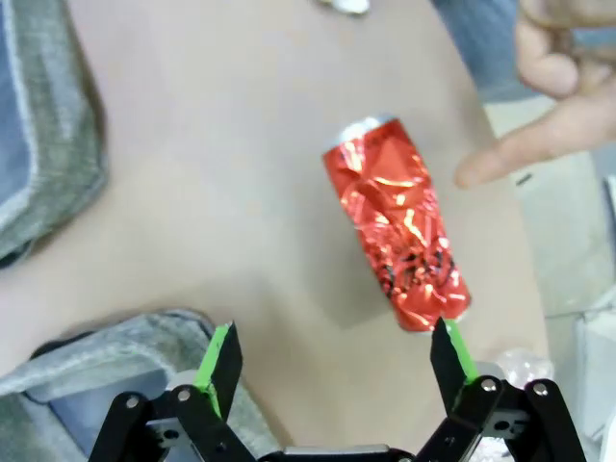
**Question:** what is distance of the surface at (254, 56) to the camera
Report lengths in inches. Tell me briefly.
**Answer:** The surface at (254, 56) sits 8.5 in from the camera.

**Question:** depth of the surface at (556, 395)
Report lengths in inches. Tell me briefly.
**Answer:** Relative to the camera, the surface at (556, 395) sits at a depth of 3.1 in.

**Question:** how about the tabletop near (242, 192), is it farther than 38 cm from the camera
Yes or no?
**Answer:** No.

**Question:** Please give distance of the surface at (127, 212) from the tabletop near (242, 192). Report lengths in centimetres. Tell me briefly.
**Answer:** The surface at (127, 212) and the tabletop near (242, 192) sit about 8.3 cm from each other.

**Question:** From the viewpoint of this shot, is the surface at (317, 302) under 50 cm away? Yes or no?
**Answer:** Yes.

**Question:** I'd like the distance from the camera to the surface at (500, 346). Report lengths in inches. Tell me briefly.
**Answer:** From the viewpoint of this photo, the surface at (500, 346) is 9.6 in away.

